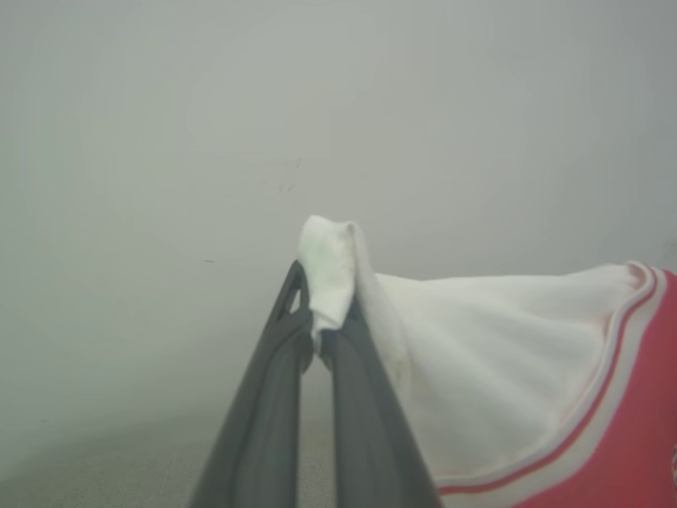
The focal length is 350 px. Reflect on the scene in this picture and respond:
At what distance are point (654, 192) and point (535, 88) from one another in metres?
0.28

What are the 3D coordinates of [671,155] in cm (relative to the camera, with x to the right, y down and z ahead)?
(50.8, -15.0, 51.5)

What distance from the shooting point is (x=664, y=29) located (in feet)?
1.43

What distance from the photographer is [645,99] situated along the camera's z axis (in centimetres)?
47.7

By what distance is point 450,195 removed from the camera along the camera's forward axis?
0.49 metres

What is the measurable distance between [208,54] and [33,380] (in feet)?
1.48

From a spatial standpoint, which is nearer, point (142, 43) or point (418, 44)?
point (142, 43)

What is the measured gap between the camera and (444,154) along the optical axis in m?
0.46

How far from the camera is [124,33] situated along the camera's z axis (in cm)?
36.1

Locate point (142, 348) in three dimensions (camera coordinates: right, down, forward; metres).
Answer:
(-0.262, 0.126, 0.455)

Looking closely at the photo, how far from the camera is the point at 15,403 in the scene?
1.349ft

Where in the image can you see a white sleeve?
(330,268)

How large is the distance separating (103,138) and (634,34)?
0.69 meters

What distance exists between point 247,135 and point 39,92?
238 millimetres

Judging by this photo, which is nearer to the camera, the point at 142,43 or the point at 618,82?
the point at 142,43

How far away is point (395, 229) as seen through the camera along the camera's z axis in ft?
1.62

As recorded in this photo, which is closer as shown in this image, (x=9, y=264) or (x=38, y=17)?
(x=38, y=17)

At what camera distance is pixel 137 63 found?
373 millimetres
